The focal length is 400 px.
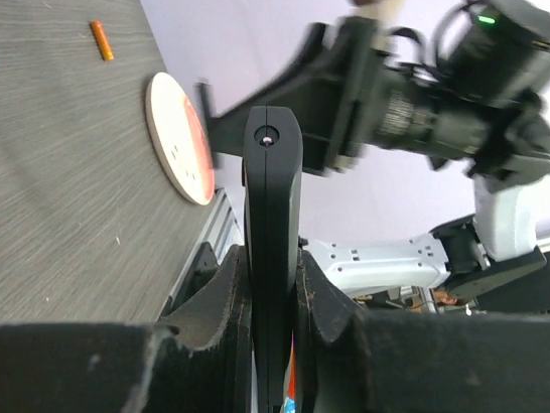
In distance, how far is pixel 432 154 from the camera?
30.4 cm

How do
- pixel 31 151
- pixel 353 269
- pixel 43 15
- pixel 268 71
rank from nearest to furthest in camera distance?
1. pixel 31 151
2. pixel 43 15
3. pixel 353 269
4. pixel 268 71

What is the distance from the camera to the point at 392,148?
0.297 metres

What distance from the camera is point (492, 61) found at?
0.245 meters

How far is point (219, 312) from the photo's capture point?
0.084m

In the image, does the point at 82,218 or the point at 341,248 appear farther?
the point at 341,248

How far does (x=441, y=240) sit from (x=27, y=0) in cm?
52.3

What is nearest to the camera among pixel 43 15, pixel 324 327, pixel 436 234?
pixel 324 327

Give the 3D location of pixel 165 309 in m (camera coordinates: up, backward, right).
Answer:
(-0.114, -0.439, -0.121)

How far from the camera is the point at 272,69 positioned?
695mm

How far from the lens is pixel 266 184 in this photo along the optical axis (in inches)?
3.34

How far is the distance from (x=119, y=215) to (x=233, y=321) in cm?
35.4

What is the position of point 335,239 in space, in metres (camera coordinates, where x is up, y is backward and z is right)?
(-0.070, -0.848, 0.131)

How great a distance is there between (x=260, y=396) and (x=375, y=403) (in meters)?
0.110

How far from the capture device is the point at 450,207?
2.663 feet

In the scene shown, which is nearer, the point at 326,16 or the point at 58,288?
the point at 58,288

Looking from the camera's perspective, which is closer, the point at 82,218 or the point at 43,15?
the point at 82,218

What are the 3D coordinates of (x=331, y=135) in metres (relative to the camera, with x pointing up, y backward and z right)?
(0.046, -0.259, 0.037)

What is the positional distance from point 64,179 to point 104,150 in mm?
79

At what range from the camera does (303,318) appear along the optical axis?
0.083 meters

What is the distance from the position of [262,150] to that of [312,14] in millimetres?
652

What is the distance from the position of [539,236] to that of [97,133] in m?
0.838

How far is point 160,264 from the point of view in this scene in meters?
0.456
